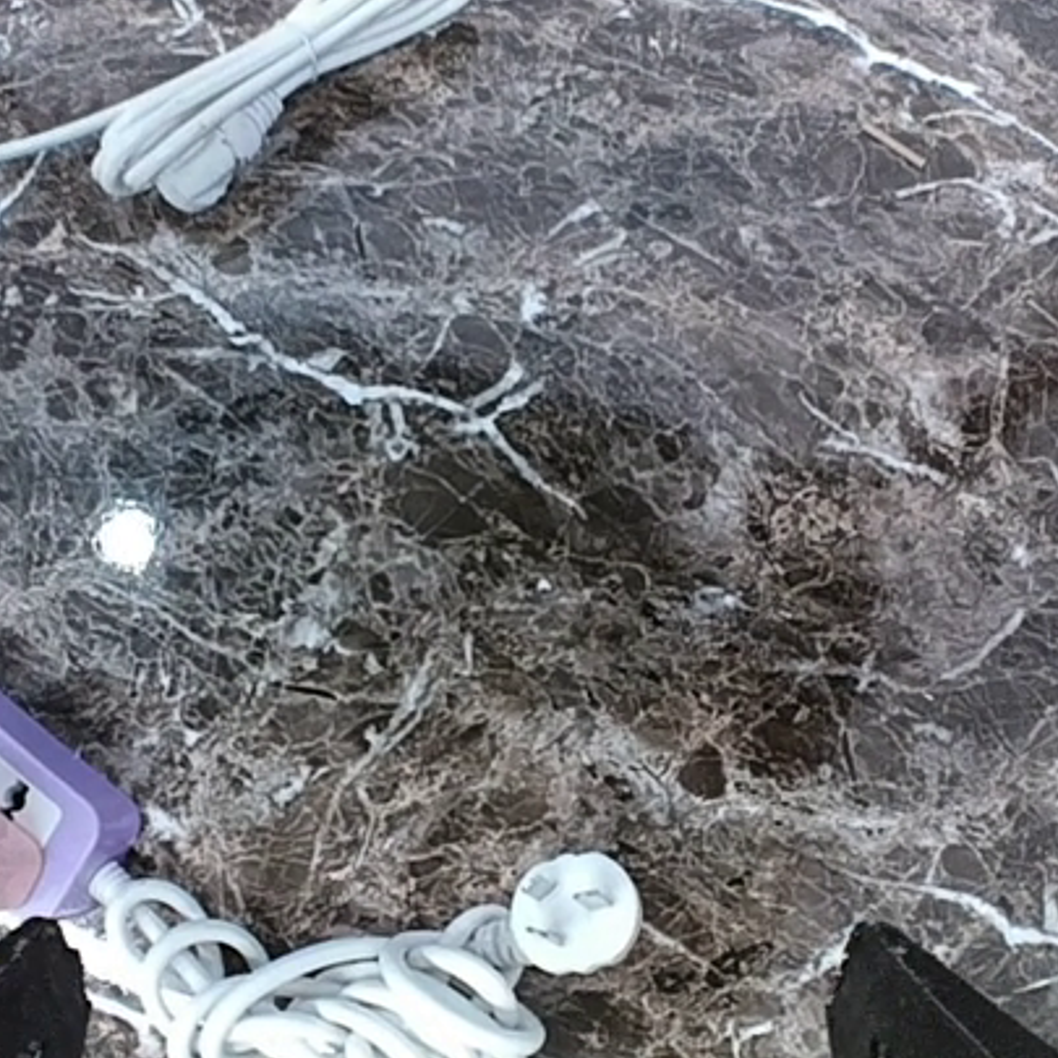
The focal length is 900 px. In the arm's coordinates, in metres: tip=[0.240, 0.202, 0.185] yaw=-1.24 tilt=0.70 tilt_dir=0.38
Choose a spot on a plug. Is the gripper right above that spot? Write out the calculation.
Plug: at (576, 910)
Going straight down, the gripper lands at: (490, 848)
Gap right in the image ~ 0.023 m
Gap up in the image ~ -0.013 m
Image right, in the arm's axes = (cos(yaw), sin(yaw)) = (cos(-1.24), sin(-1.24)) = (0.325, -0.946)
Image up, in the arm's axes = (-sin(yaw), cos(yaw)) = (0.946, 0.325)
Move = gap right * image right + gap up * image up = 0.023 * (0.325, -0.946) + (-0.013) * (0.946, 0.325) = (-0.005, -0.026) m
Goal = tip + move = (0.240, 0.202) + (-0.005, -0.026) = (0.235, 0.176) m
Length of the move = sqrt((-0.005)**2 + (-0.026)**2) = 0.026 m
Lined up (within 0.02 m)? 0.026 >= 0.02, so no
